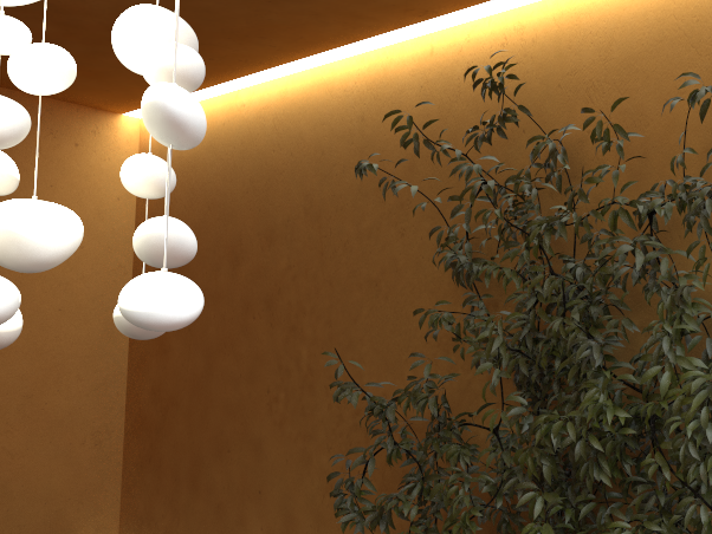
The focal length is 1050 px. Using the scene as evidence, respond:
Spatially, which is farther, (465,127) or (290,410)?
(290,410)

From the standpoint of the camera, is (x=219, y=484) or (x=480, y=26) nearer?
(x=480, y=26)

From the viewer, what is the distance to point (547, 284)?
12.1ft

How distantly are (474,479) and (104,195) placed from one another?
12.1 feet

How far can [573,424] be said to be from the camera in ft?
10.8

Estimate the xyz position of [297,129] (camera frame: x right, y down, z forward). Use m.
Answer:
(-0.30, -0.70, 5.47)

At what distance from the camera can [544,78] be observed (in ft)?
13.9

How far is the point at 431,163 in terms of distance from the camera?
4681 millimetres

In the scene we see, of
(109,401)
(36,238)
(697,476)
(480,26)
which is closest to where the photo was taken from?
(36,238)

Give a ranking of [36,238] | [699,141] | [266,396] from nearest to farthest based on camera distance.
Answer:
[36,238], [699,141], [266,396]

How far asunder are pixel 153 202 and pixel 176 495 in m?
1.79

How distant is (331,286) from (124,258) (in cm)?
199

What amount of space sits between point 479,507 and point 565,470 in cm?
40

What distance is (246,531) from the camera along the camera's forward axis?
5.47m

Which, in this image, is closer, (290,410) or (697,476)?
(697,476)

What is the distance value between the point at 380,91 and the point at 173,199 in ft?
6.09

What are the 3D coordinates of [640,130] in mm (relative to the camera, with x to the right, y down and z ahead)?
(1046, -502, 3845)

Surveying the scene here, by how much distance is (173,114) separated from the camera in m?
1.06

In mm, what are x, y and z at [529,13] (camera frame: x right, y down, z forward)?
(709, -1032, 4326)

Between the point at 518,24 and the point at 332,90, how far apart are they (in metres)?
1.20

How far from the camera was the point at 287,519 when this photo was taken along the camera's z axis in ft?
17.1

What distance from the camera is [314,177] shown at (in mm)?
5321

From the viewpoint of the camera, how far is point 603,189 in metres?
3.94
